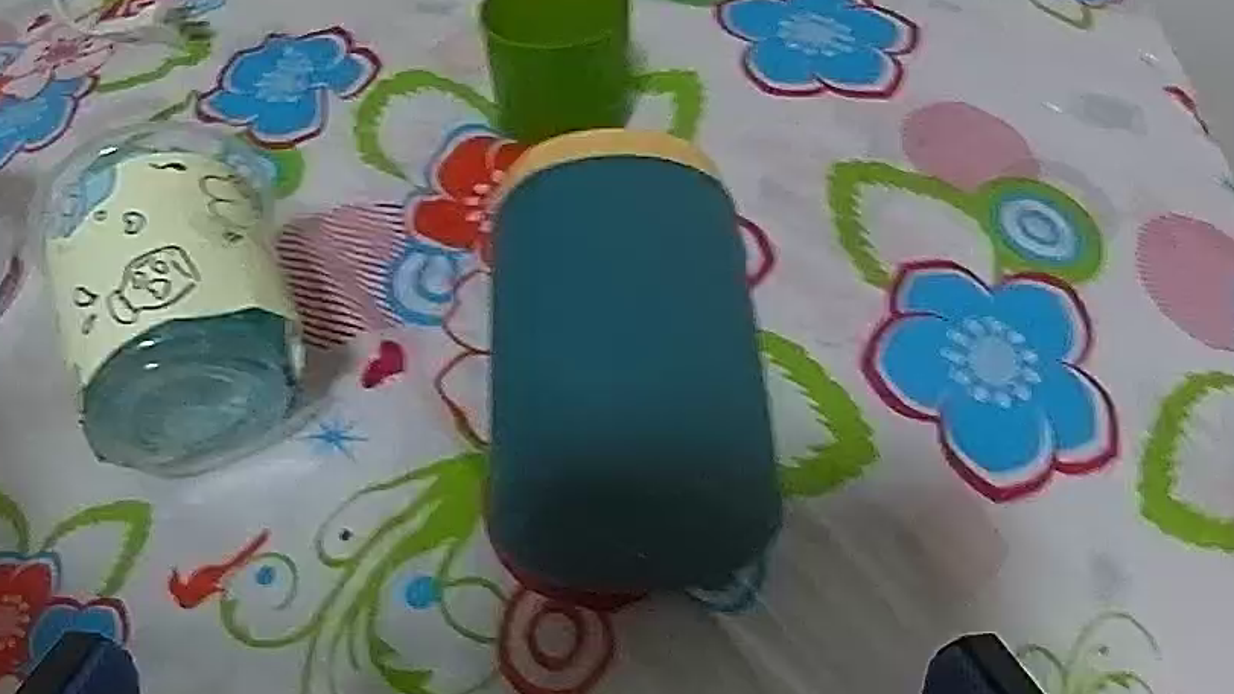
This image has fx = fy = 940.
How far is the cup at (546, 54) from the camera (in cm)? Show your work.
Physical size ≈ 4.5 cm
Edge pixels: (490, 64), (629, 41)
Size in the image = √((629 - 490)² + (64 - 41)²) = 141 px
Distance = focal length · physical size / size in the image = 940 · 4.5 / 141 = 30.0 cm
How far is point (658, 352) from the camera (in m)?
0.19
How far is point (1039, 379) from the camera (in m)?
0.24
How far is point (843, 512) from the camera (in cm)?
22.2
